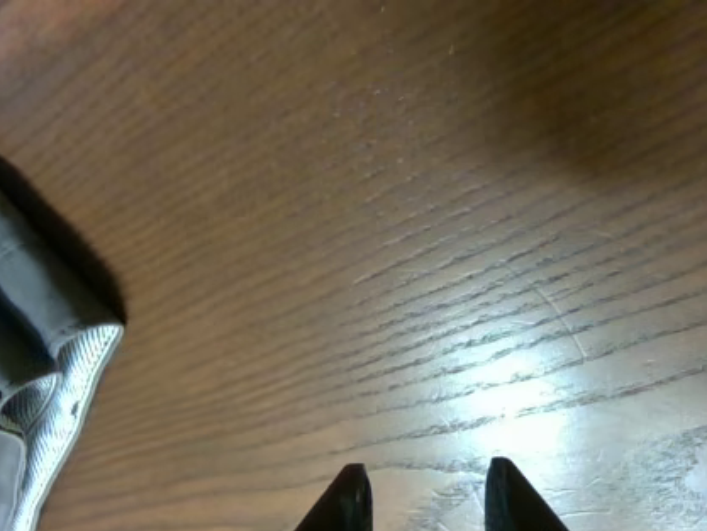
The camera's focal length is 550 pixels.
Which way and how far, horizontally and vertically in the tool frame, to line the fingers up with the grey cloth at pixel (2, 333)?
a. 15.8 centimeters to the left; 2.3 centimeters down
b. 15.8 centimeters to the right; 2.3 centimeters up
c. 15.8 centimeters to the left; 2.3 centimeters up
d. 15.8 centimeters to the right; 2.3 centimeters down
a
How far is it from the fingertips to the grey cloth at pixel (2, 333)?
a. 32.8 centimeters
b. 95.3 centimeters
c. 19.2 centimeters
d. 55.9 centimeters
c
